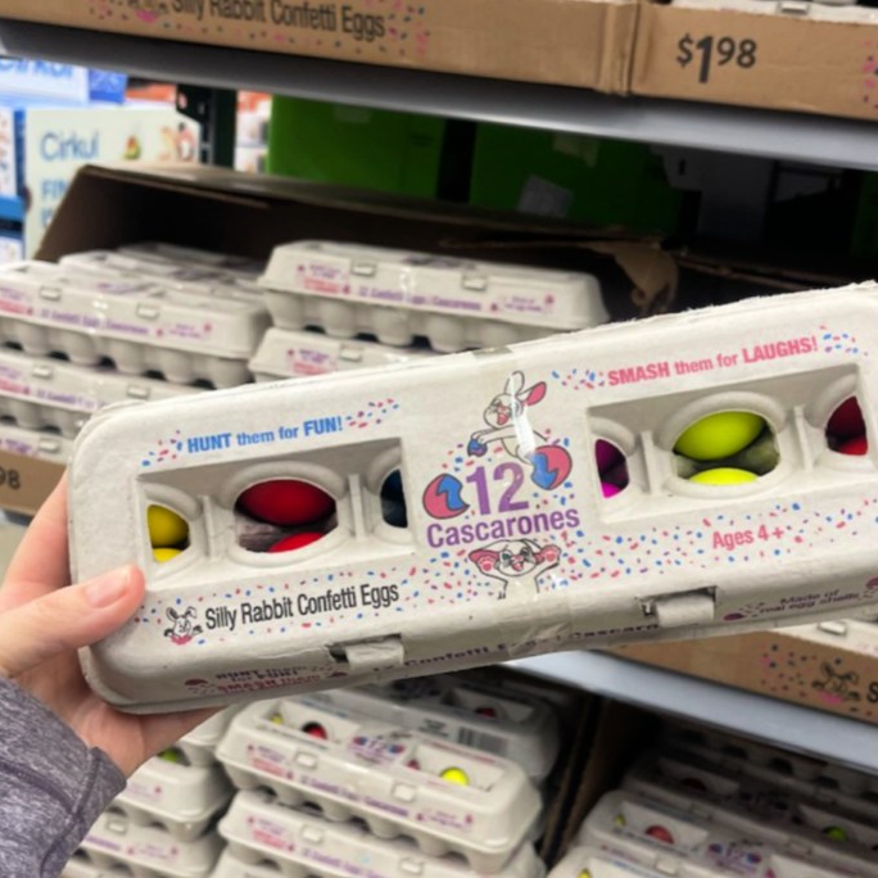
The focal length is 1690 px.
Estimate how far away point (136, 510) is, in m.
0.612
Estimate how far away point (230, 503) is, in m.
0.629
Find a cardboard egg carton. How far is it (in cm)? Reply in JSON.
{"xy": [526, 503], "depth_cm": 60.3}
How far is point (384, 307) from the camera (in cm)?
90.2
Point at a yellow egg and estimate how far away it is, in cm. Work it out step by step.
Position in the image: (719, 435)
Edge pixels: (674, 449), (765, 421)
Size in pixels = sqrt((765 - 674)**2 + (449 - 421)**2) = 95 px
Physical size ~ 3.5 cm
Distance = focal length * physical size / size in pixels = 1690 * 3.5 / 95 = 62.3 cm
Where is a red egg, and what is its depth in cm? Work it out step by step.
Position in the image: (286, 502)
Edge pixels: (238, 499), (334, 505)
Size in pixels = sqrt((334 - 238)**2 + (505 - 499)**2) = 96 px
Physical size ~ 3.6 cm
Distance = focal length * physical size / size in pixels = 1690 * 3.6 / 96 = 63.4 cm
